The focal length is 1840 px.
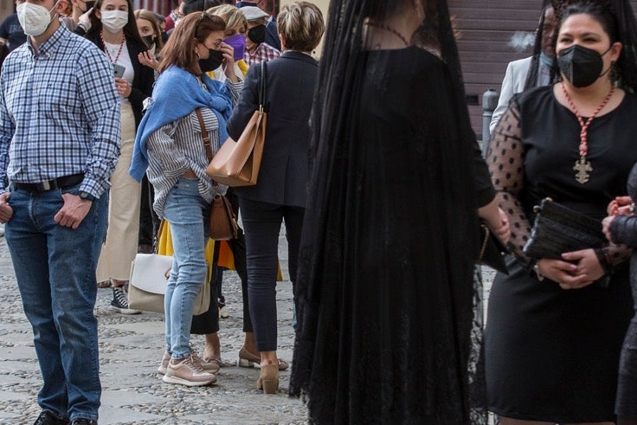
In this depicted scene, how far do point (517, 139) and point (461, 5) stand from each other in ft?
67.8

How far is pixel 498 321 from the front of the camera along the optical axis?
231 inches

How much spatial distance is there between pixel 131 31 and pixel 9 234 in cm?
533

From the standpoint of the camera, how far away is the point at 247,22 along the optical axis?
11.6 metres

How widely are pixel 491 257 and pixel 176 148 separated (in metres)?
4.25

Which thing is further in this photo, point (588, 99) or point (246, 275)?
point (246, 275)

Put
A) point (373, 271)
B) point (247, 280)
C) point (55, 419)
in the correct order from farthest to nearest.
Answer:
point (247, 280) → point (55, 419) → point (373, 271)

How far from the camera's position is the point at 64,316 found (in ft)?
25.9

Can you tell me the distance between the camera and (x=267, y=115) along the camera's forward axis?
9.51 metres

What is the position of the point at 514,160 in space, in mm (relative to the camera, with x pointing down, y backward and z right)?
(-166, -5879, 625)

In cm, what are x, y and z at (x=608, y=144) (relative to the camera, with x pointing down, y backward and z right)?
(-21, -571, 90)

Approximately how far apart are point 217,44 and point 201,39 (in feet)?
0.36

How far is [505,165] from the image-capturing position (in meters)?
5.89

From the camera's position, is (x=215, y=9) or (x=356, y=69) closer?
(x=356, y=69)

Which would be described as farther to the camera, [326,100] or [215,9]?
[215,9]

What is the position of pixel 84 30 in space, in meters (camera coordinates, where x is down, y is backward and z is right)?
(-1.25, -12.64, -1.62)

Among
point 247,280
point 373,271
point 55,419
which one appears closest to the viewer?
point 373,271

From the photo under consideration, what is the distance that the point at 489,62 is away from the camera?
26.8 m

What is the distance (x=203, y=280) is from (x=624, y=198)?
438 cm

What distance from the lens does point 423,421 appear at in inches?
210

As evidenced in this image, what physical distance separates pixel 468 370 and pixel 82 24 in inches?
298

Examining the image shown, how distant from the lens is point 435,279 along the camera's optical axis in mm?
5335

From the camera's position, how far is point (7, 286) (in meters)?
13.6
